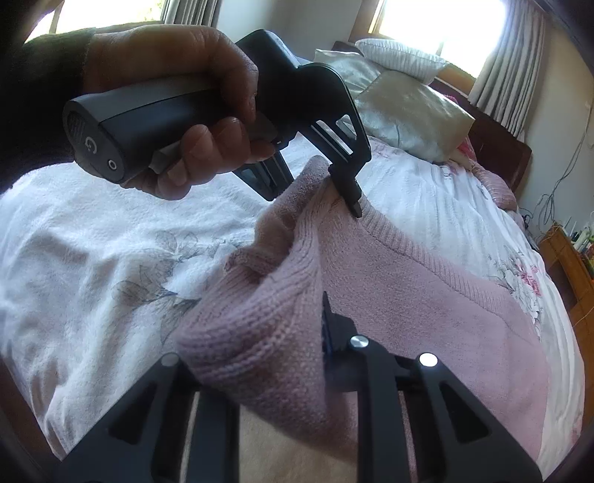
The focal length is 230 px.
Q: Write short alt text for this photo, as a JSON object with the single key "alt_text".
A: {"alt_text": "Two black grippers, one held in a person's hand, grasp a pink knit garment on a bed with a white floral cover."}
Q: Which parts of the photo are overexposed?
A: The windows in the background are overexposed and look almost pure white.
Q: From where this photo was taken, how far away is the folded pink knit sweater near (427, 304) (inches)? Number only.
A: 7.5
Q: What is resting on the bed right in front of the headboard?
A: Pillows are resting on the bed in front of the headboard.
